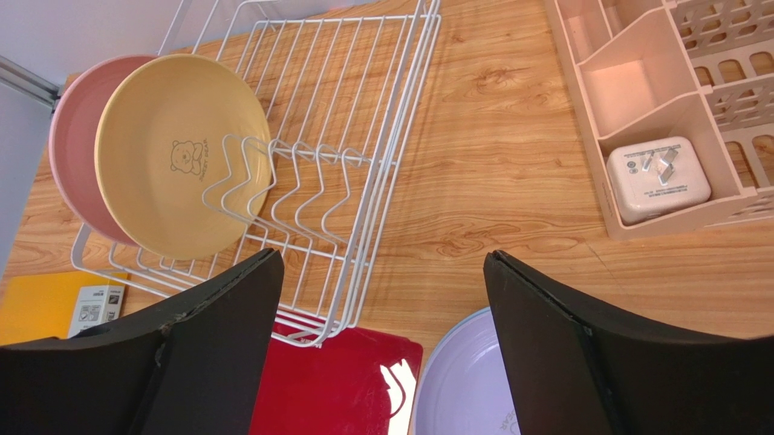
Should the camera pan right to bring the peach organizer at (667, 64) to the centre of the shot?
Yes
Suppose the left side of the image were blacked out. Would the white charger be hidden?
No
